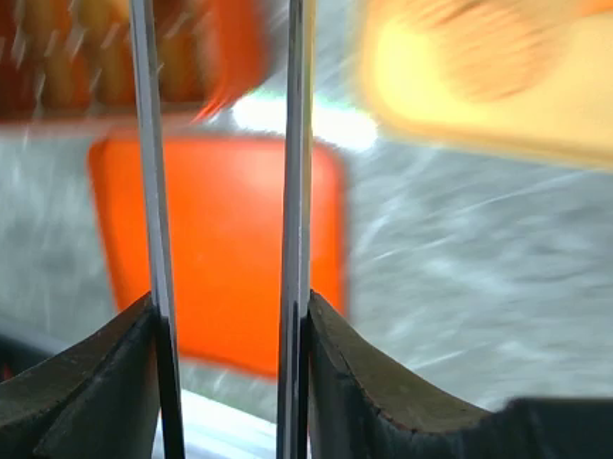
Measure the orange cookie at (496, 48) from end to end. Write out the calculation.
True size ≈ 4.7 cm
Edge pixels: (474, 4), (518, 91)
Size in the image = √((518 - 474)² + (91 - 4)²) = 97 px
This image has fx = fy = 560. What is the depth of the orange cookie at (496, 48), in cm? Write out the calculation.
Depth = focal length · true size / size in the image = 560 · 4.7 / 97 = 27.1 cm
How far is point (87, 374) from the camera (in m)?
0.089
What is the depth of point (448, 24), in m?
0.270
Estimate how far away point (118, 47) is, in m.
0.331
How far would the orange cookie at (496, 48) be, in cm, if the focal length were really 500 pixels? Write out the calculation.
Depth = focal length · true size / size in the image = 500 · 4.7 / 97 = 24.2 cm
